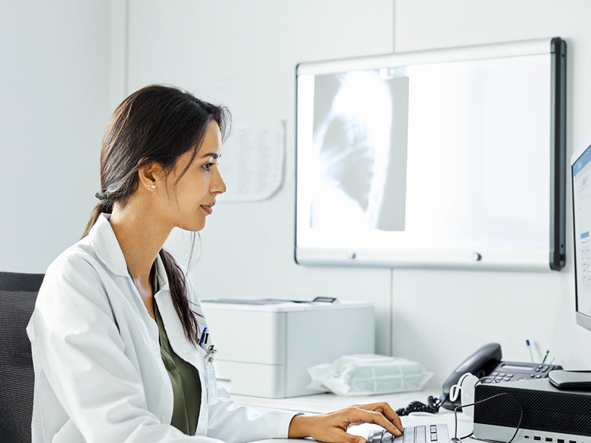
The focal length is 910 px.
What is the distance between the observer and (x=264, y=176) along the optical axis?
2840 millimetres

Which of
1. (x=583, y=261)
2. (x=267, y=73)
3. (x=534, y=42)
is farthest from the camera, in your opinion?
(x=267, y=73)

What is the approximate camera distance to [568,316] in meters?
2.27

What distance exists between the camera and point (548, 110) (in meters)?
2.31

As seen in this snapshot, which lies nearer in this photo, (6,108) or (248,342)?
(248,342)

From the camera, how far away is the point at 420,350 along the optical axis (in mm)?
2514

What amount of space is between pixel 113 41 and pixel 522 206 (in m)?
1.67

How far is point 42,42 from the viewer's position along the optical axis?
309 cm

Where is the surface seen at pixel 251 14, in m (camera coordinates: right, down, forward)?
(-0.14, -0.66, 2.90)

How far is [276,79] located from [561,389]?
5.10 feet

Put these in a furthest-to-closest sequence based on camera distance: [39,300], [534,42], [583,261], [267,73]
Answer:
[267,73]
[534,42]
[583,261]
[39,300]

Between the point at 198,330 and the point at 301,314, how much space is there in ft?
1.87

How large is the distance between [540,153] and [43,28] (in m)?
1.73

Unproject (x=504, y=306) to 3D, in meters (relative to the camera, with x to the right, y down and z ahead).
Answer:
(0.55, 0.22, 2.37)

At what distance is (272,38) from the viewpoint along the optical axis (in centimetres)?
285

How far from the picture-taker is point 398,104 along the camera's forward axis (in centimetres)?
256

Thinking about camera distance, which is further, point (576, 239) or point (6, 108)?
point (6, 108)

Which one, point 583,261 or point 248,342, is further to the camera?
point 248,342

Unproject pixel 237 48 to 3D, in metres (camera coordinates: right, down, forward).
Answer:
(-0.19, -0.56, 2.93)

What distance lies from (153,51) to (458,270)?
138 cm

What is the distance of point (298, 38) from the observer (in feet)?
9.15

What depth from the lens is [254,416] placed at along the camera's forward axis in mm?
1702
